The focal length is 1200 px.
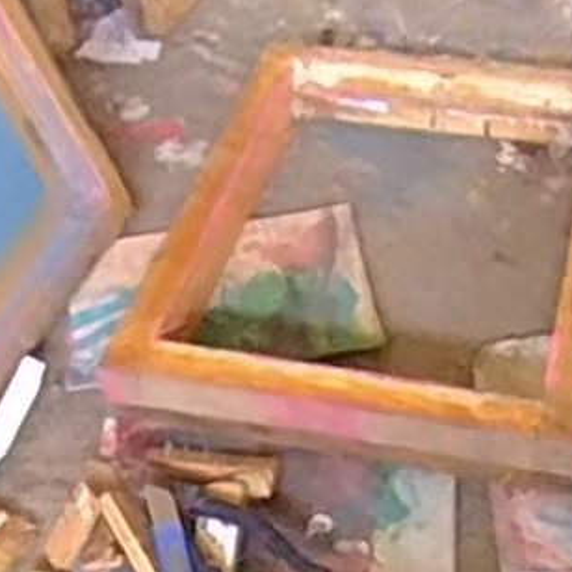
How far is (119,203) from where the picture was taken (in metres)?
1.06

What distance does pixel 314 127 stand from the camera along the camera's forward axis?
118.1 centimetres

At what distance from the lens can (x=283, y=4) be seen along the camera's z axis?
4.310ft

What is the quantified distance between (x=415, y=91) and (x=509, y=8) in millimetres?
234

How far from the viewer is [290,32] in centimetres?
130.2

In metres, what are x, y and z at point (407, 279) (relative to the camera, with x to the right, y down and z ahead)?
(0.105, -0.006, 1.036)

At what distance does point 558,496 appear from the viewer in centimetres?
85.4

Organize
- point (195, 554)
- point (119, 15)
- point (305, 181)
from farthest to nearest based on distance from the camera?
point (119, 15) → point (305, 181) → point (195, 554)

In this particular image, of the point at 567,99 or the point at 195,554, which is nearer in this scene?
the point at 195,554

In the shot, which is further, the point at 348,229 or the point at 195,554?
the point at 348,229

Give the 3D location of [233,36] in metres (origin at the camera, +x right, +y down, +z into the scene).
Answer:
(-0.055, -0.264, 1.299)

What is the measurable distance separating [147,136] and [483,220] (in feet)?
1.12

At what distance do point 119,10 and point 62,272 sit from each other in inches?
15.45

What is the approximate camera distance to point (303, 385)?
0.85 metres

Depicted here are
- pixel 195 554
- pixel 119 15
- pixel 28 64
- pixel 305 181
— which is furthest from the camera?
pixel 119 15

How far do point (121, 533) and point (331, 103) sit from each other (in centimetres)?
51.2

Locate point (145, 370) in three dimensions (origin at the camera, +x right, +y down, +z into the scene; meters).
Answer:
(-0.102, 0.062, 0.872)

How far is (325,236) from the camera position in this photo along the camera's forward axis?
3.493ft

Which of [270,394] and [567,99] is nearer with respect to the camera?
[270,394]

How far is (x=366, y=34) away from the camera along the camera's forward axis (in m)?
1.30

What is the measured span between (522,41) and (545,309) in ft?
1.33

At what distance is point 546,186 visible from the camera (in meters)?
1.11

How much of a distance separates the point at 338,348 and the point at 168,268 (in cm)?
15.0
